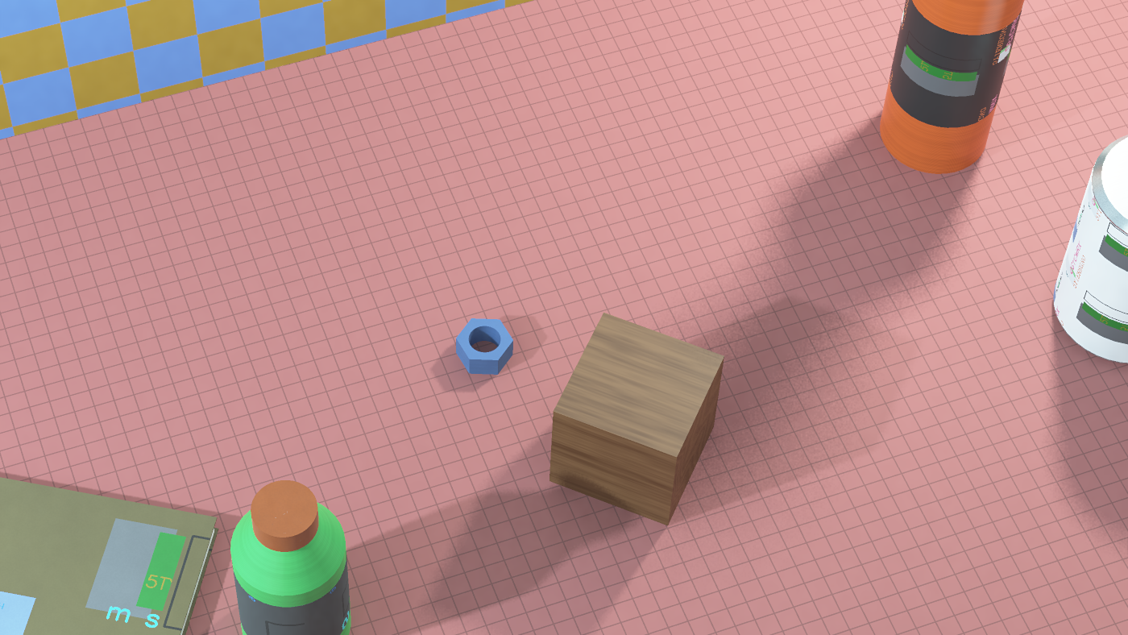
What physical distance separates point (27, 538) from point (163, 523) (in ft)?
0.216

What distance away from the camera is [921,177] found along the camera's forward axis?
1.418m

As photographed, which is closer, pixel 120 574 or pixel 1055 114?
pixel 120 574

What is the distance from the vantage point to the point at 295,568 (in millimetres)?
1165

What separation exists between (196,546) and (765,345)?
316 mm

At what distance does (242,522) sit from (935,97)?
0.445m

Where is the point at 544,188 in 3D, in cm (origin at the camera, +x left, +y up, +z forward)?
(1.1, 7.0, 140.4)

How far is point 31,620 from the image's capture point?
122.9 cm

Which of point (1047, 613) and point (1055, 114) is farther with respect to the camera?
point (1055, 114)

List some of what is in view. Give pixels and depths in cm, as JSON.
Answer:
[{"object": "nut", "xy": [480, 334], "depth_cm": 133.9}]

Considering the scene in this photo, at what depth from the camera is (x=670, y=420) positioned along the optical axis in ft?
4.080

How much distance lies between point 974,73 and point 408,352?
33.1cm

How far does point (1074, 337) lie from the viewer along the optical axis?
135.0 cm

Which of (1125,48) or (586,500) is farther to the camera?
(1125,48)

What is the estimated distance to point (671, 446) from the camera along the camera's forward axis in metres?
1.235

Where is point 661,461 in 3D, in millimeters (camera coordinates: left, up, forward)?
(-47, -69, 1240)

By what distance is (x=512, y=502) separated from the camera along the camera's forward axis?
1.289 meters

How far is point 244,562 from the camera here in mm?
1172
